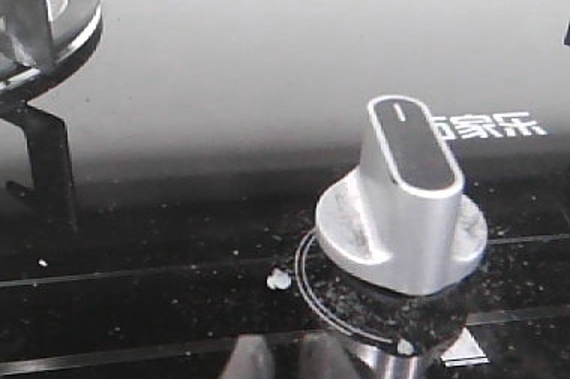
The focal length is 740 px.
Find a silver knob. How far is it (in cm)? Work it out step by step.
Location: (396, 223)
Edge pixels: (372, 284), (443, 144)
Span in pixels = √((443 - 372)² + (284 - 144)²) = 157 px
Physical span ≈ 3.6 cm
Depth = focal length · physical span / span in pixels = 740 · 3.6 / 157 = 17.0 cm
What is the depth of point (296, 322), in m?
0.18
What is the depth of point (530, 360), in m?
0.17
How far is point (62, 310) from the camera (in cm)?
18.2
